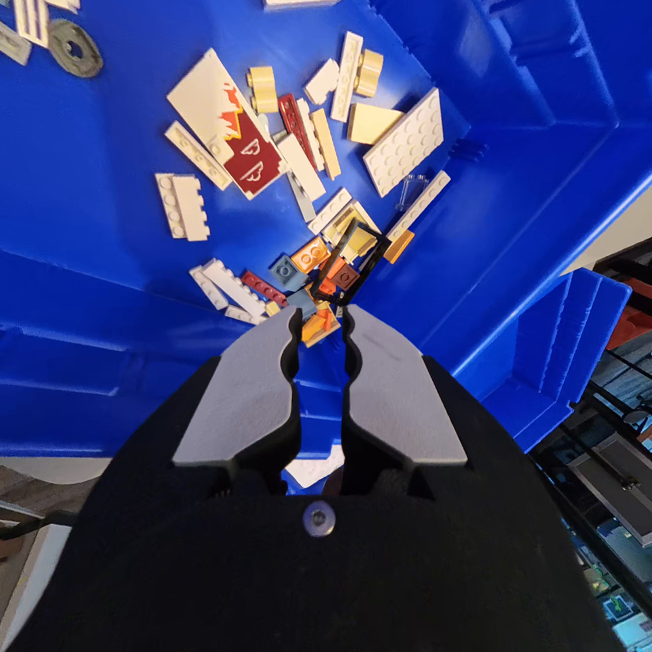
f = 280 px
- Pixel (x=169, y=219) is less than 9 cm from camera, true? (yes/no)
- No
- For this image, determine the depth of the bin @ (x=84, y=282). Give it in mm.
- Its depth is about 152 mm.
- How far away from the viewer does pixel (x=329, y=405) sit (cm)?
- Approximately 19 cm.
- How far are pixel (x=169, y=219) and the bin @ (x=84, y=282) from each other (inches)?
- About 2 in apart.
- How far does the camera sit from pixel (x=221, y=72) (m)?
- Around 0.12 m.
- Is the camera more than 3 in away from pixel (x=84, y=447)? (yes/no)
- Yes
